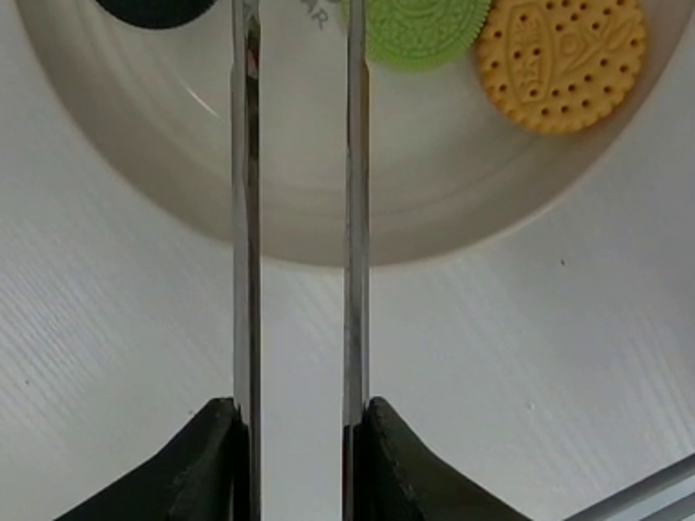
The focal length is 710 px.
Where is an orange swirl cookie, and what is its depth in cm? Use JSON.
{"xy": [563, 38], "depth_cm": 20.4}
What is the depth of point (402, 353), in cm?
26.4
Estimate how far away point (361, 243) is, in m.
0.232
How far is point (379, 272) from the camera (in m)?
0.251
